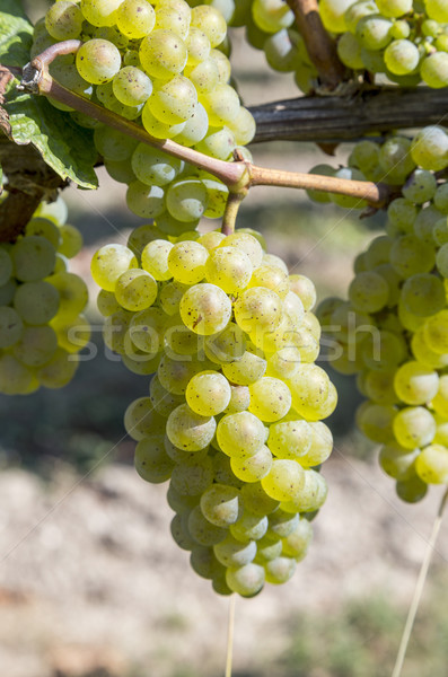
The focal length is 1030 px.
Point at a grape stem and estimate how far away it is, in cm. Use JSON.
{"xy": [189, 155], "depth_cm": 31.0}
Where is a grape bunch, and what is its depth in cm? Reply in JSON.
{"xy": [224, 394], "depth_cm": 30.1}
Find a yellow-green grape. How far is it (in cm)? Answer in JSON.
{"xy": [310, 392], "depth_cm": 31.8}
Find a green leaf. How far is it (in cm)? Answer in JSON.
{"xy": [52, 137], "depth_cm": 31.2}
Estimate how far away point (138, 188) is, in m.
0.33
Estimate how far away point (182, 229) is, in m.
0.33
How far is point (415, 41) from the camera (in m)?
0.36
